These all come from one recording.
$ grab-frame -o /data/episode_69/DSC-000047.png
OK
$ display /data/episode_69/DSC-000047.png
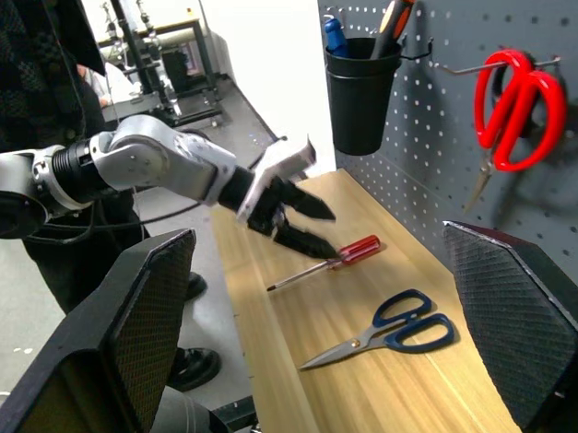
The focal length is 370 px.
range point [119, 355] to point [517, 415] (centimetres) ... 8
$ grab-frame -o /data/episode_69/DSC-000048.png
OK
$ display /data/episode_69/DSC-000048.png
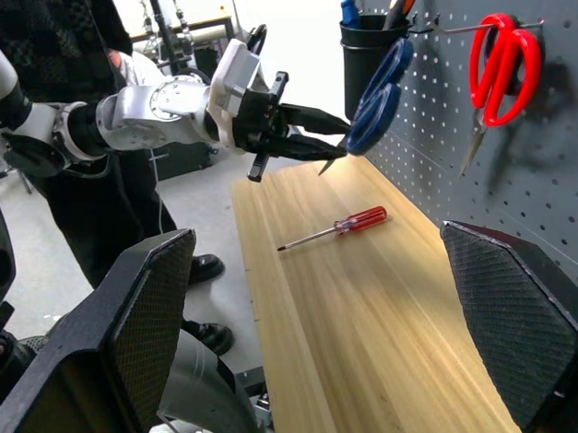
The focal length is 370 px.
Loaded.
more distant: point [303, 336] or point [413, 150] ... point [413, 150]
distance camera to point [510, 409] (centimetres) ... 7
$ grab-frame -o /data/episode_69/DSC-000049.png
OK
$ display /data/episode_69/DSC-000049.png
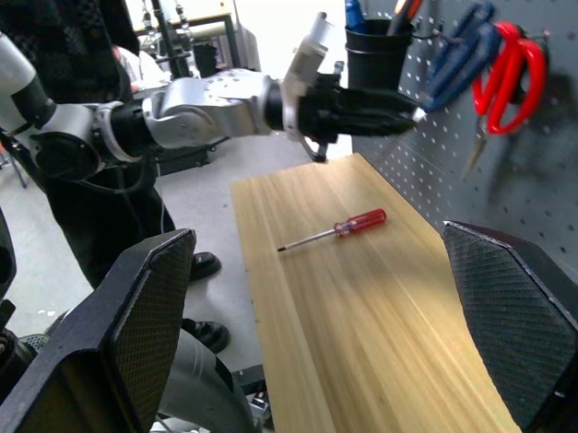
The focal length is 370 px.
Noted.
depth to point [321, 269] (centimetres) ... 52
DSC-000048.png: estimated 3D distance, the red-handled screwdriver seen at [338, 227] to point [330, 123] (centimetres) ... 22
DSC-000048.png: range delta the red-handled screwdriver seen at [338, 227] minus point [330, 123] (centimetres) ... 19
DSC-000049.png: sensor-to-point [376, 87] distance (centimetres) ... 44
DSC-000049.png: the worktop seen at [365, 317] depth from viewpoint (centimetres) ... 43
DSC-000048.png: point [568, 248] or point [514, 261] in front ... point [514, 261]
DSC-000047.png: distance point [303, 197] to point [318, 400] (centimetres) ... 22
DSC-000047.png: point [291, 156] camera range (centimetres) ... 36
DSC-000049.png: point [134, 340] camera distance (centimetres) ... 6
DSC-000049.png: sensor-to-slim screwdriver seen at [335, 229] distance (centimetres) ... 57
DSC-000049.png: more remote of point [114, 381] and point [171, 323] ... point [171, 323]
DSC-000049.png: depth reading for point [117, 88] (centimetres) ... 74
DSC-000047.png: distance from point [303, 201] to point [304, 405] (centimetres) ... 22
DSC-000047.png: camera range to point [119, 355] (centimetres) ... 6
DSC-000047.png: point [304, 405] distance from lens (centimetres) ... 38
